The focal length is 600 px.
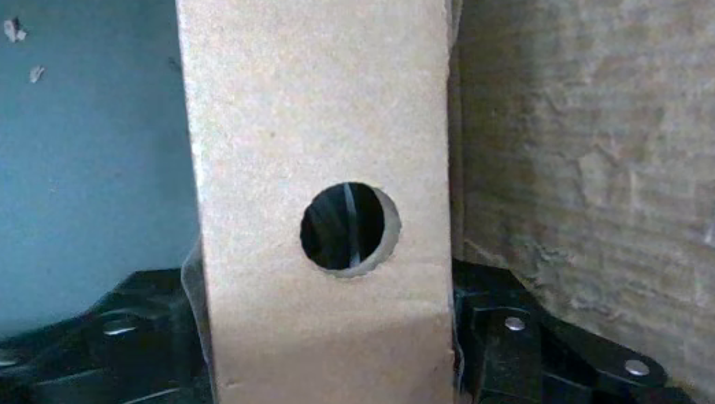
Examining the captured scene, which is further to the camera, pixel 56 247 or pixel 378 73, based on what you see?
pixel 56 247

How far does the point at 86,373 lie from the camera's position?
9.8 centimetres

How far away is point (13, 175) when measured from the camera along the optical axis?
25.9 cm

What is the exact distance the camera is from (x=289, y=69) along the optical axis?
0.12 metres

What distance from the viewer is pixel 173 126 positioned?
275 mm

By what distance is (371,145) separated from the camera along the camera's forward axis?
12.1cm

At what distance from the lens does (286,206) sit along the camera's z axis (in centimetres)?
11.8

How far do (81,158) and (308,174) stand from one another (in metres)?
0.19

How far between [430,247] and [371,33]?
0.146 feet

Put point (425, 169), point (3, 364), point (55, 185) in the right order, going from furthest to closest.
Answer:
point (55, 185)
point (425, 169)
point (3, 364)

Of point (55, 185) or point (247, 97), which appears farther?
point (55, 185)

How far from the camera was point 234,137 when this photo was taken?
0.12 meters

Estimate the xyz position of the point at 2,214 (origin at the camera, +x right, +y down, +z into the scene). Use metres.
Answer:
(-0.165, 0.005, 0.260)

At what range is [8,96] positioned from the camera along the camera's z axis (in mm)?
253

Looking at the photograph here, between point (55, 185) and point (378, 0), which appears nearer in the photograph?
point (378, 0)

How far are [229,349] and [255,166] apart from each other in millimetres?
38

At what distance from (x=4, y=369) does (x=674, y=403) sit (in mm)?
112

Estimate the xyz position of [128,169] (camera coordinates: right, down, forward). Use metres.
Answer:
(-0.109, -0.016, 0.273)

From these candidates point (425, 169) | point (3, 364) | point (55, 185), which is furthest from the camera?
point (55, 185)

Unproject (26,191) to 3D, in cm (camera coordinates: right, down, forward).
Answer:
(-15.3, -0.5, 26.2)

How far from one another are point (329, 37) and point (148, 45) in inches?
6.96

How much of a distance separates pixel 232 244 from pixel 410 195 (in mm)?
37

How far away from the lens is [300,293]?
12.1 cm
